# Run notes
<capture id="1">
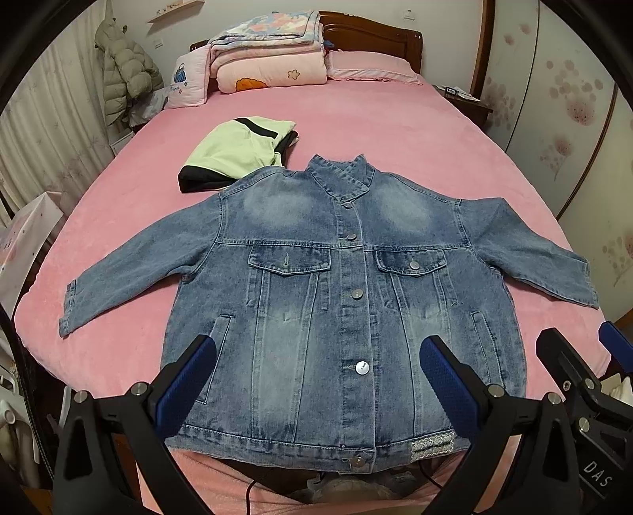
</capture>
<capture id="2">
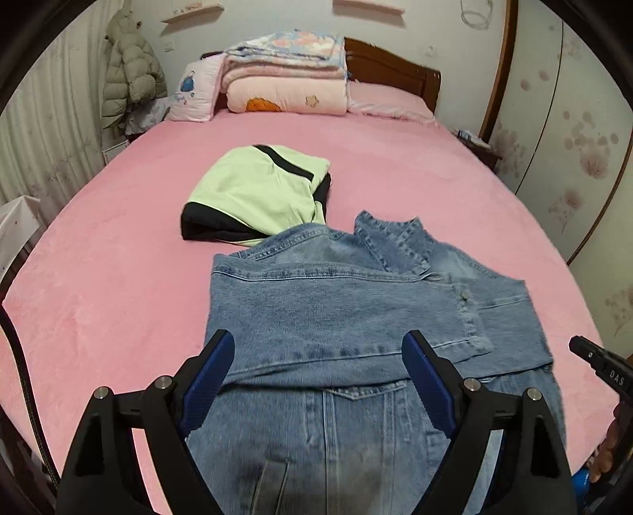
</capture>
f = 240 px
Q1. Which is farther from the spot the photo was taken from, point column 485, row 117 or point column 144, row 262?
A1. point column 485, row 117

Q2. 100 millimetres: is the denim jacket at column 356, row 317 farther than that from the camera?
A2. Yes

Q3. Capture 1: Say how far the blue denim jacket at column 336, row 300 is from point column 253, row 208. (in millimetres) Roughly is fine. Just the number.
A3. 250

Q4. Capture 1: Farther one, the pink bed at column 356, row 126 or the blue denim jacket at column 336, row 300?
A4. pink bed

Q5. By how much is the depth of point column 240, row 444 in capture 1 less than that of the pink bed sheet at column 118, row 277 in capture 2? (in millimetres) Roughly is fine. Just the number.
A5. 100

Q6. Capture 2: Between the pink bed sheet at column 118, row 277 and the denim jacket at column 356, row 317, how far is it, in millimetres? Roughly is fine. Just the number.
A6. 402

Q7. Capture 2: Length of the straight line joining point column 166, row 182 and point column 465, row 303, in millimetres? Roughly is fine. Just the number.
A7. 742

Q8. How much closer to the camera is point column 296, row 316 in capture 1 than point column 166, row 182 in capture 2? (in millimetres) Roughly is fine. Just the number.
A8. 222

